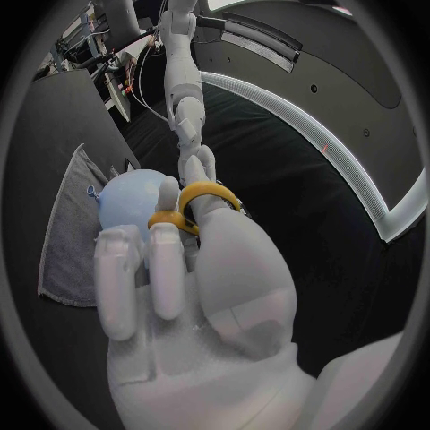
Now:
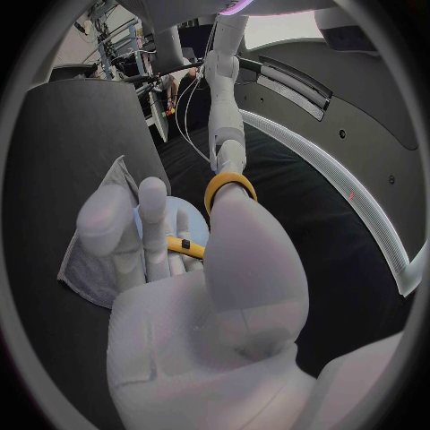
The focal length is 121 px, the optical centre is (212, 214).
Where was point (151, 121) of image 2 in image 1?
[111, 103]
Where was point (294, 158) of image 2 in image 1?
[265, 115]
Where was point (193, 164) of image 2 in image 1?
[161, 137]
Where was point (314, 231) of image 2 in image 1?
[291, 183]
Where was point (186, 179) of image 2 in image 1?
[156, 154]
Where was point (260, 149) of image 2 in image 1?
[230, 110]
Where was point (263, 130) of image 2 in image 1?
[231, 90]
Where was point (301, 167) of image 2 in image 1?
[273, 123]
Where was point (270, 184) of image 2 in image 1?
[243, 142]
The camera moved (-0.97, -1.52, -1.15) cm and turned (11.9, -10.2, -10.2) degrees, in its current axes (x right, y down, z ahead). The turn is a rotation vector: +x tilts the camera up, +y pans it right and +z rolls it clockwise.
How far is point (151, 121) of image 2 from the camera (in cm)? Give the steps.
Same point in image 1: (111, 103)
Lens distortion: too large to triangulate
Estimated depth ~ 126.1 cm
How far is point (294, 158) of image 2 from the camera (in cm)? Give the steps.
Same point in image 1: (265, 115)
Lens distortion: too large to triangulate
Estimated depth ~ 137.3 cm
